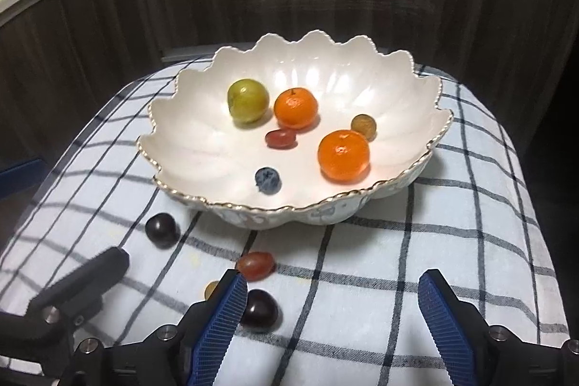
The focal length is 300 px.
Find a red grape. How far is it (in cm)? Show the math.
Pixel: (255, 264)
Edge pixels: (246, 253), (267, 277)
Size in the image = sqrt((267 - 246)^2 + (277 - 253)^2) = 32 px
Real size ≈ 2.3 cm
Depth = focal length * real size / size in the image = 300 * 2.3 / 32 = 21.6 cm
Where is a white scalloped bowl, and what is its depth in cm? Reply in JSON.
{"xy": [309, 54], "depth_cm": 34.9}
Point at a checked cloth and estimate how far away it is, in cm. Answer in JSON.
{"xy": [353, 342], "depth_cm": 17.6}
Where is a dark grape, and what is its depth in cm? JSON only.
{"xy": [162, 229], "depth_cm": 21.3}
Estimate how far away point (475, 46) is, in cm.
52.9
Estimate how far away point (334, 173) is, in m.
0.247
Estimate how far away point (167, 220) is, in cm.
21.7
